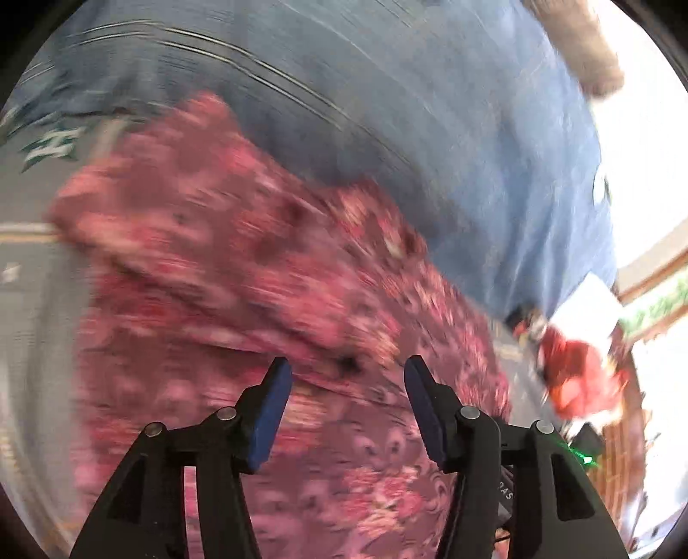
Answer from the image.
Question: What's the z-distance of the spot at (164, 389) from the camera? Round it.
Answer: 13 cm.

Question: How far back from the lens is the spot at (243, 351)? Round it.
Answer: 17 cm.

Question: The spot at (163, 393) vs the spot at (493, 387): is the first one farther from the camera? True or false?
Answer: False.

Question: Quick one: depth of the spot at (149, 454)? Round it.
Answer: 5 cm.

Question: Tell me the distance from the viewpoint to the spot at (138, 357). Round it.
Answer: 12 cm.

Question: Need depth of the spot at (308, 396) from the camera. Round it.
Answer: 19 cm.

